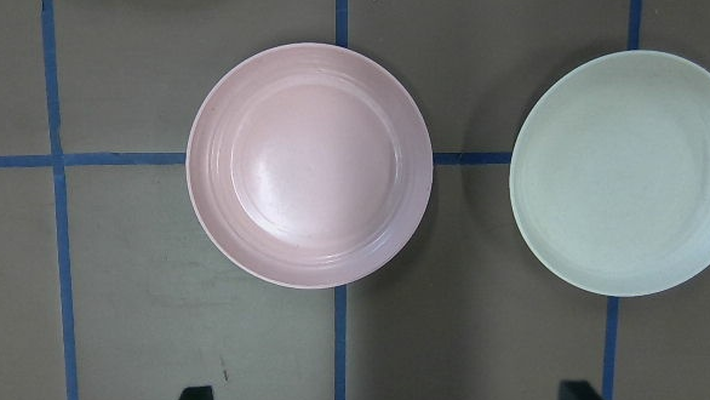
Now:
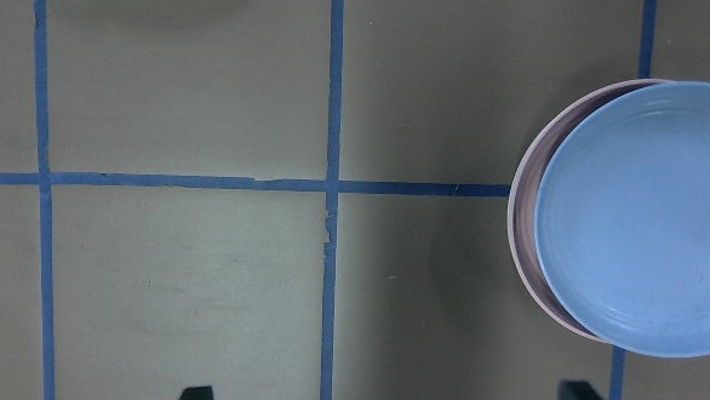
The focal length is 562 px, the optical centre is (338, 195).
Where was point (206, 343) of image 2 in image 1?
[224, 314]
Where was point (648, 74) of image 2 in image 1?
[637, 44]
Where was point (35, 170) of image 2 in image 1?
[48, 151]
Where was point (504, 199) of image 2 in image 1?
[506, 165]
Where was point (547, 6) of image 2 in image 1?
out of view
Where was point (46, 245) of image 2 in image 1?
[62, 225]
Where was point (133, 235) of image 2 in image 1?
[149, 213]
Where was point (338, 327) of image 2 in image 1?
[350, 293]
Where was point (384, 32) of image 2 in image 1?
[388, 8]
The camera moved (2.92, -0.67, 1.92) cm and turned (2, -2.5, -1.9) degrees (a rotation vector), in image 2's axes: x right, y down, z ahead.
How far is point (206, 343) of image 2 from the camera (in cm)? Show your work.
Same point in image 1: (224, 314)
Lens distortion: small
Corrected for the turn = (224, 314) rotated by (-2, 2.5, 1.9) degrees = (244, 330)
Shift in x = 244 - 206 = 38 px
Pixels from centre = 244 - 338 = -94 px
Depth = (focal length * move right - pixels from centre * move ahead) / shift = (562 * 2.92 - (-94) * 1.92) / 38 = (1641.04 - (-180.48)) / 38 = 1821.52 / 38 = 47.9 cm
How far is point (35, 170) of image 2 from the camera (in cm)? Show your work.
Same point in image 1: (48, 151)
Lens distortion: small
Corrected for the turn = (48, 151) rotated by (-2, 2.5, 1.9) degrees = (80, 162)
Shift in x = 80 - 35 = 45 px
Pixels from centre = 80 - 338 = -258 px
Depth = (focal length * move right - pixels from centre * move ahead) / shift = (562 * 2.92 - (-258) * 1.92) / 45 = (1641.04 - (-495.36)) / 45 = 2136.4 / 45 = 47.5 cm
